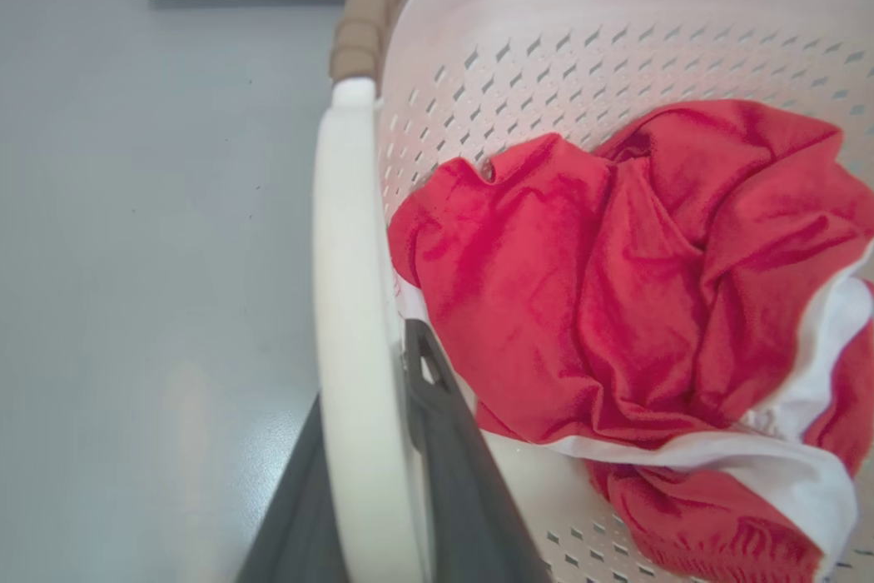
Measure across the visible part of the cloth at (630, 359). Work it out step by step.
Real size ≈ 18.8 cm
Edges: (623, 520), (641, 118)
Apparent size = √((641 − 623)² + (520 − 118)²) = 402 px
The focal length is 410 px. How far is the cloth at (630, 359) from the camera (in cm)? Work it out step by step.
Distance from the camera = focal length × real size ÷ apparent size = 410 × 18.8 ÷ 402 = 19.2 cm
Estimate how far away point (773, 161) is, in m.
0.180
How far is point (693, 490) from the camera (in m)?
0.147
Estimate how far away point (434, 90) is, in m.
0.158
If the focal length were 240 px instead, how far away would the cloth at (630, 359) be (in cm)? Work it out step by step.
Distance from the camera = focal length × real size ÷ apparent size = 240 × 18.8 ÷ 402 = 11.2 cm
